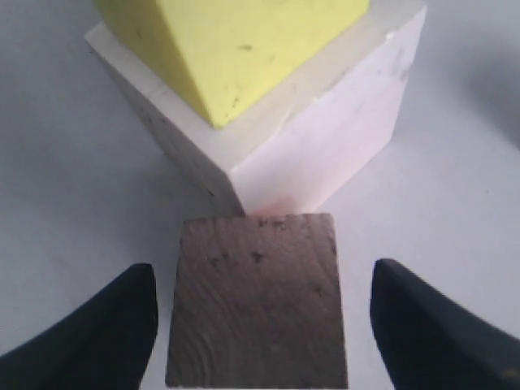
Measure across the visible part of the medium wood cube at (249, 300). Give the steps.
Actual span ~ 4.9 cm
Edge pixels: (174, 300), (341, 301)
Span in pixels = sqrt((341 - 174)**2 + (301 - 300)**2) = 167 px
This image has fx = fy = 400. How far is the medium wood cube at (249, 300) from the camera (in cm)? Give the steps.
Depth = focal length * actual span / span in pixels = 400 * 4.9 / 167 = 11.7 cm
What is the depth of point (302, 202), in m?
0.164
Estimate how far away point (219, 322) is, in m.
0.115
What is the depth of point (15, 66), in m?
0.256
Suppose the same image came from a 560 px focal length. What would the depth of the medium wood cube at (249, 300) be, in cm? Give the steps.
Depth = focal length * actual span / span in pixels = 560 * 4.9 / 167 = 16.4 cm
